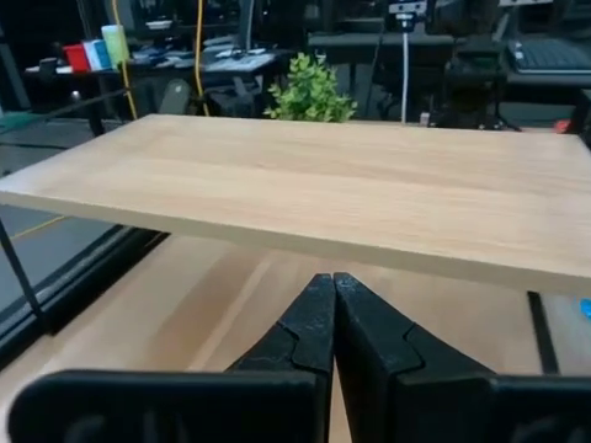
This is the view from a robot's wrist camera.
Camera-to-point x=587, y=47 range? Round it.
1.06 meters
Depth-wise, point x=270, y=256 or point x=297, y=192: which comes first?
Point x=297, y=192
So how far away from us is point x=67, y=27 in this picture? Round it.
3.52 meters
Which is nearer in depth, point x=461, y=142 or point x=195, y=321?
Point x=461, y=142
